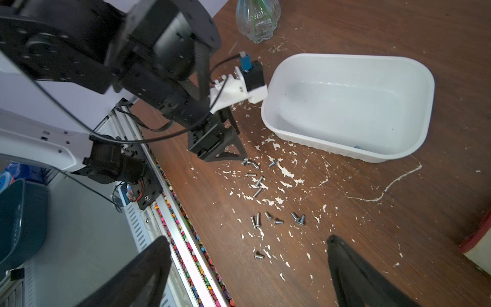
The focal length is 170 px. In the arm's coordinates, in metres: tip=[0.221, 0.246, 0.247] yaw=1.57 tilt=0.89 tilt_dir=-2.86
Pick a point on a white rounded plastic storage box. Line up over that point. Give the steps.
White rounded plastic storage box: pixel (350, 106)
Spot straight below the gripper: (292, 231)
Error right in the picture ~ 0.130 m
Error up in the picture ~ 0.211 m
Picture right, in the arm's axes = (cos(yaw), sin(yaw)) = (cos(1.57), sin(1.57)) = (0.001, 1.000)
Picture up, in the arm's axes = (-sin(yaw), cos(yaw)) = (-1.000, 0.001)
Move = error right * picture right + error up * picture up = 0.130 * (0.001, 1.000) + 0.211 * (-1.000, 0.001) = (-0.211, 0.130) m
Target = tip + move = (0.221, 0.246) + (-0.211, 0.130) = (0.010, 0.376) m
Length of the move = sqrt((-0.211)**2 + 0.130**2) = 0.248 m
Lined up to begin with (within 0.02 m)? 0.248 >= 0.02, so no
